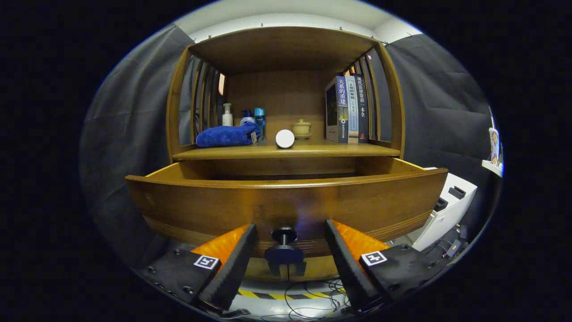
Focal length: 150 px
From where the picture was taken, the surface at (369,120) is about 40 cm away.
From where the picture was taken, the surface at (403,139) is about 27 cm away.
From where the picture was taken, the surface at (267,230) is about 16 cm away.
